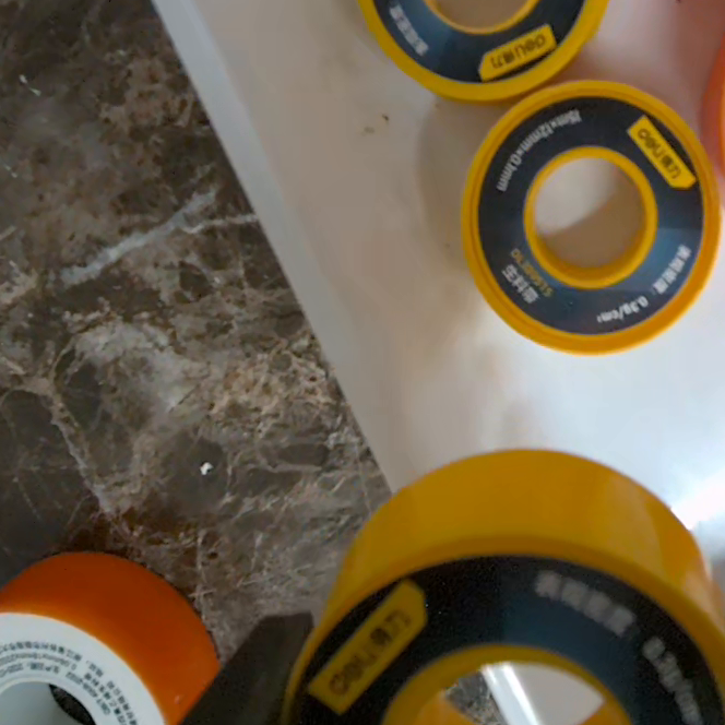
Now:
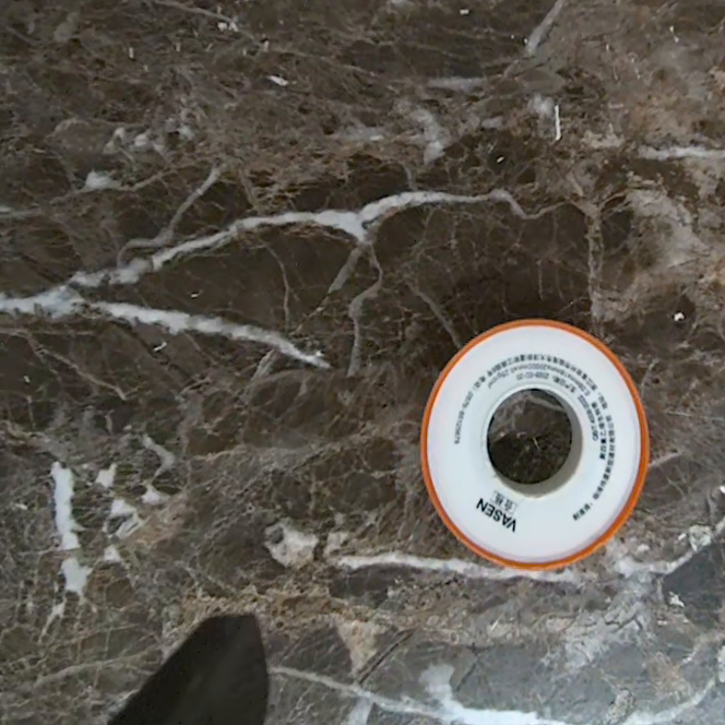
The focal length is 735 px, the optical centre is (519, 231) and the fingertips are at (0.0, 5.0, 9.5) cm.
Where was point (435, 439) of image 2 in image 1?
out of view
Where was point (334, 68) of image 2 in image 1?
out of view
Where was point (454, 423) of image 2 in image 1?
out of view
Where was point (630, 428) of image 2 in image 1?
[139, 686]
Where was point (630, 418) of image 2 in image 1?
[133, 676]
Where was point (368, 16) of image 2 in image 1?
out of view
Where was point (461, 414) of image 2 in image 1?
out of view
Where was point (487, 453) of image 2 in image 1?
out of view
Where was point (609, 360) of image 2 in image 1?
[83, 617]
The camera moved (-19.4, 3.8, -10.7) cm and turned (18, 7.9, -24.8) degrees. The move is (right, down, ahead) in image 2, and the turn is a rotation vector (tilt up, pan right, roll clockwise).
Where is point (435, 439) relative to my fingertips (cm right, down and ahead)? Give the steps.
Match in image 1: out of view, so can't triangulate
Depth ~ 22.9 cm
Right of the camera ~ -2.6 cm
Down from the camera ~ 6.1 cm
Offset = (right, down, depth) - fingertips = (-2.6, 6.1, 22.9) - (0.0, 5.0, 9.5) = (-2.6, 1.1, 13.4) cm
Between the fingers? no
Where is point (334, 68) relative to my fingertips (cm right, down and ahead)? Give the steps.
Match in image 1: out of view, so can't triangulate
Depth ~ 27.1 cm
Right of the camera ~ -6.8 cm
Down from the camera ~ -5.6 cm
Offset = (right, down, depth) - fingertips = (-6.8, -5.6, 27.1) - (0.0, 5.0, 9.5) = (-6.8, -10.6, 17.6) cm
Between the fingers? no
